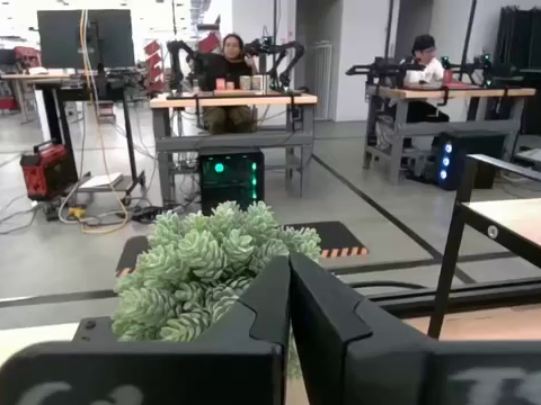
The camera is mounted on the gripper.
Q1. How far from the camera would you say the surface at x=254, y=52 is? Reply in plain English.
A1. By my estimate, the surface at x=254, y=52 is 8 ft from the camera.

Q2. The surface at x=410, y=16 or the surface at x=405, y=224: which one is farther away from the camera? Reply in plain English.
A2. Between the surface at x=410, y=16 and the surface at x=405, y=224, the more distant from the lens is the surface at x=410, y=16.

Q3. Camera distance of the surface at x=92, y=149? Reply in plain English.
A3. From where the picture was taken, the surface at x=92, y=149 is about 13 ft away.

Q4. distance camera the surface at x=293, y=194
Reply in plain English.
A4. The camera is separated from the surface at x=293, y=194 by 10 ft.

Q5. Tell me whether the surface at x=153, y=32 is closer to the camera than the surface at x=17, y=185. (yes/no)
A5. No

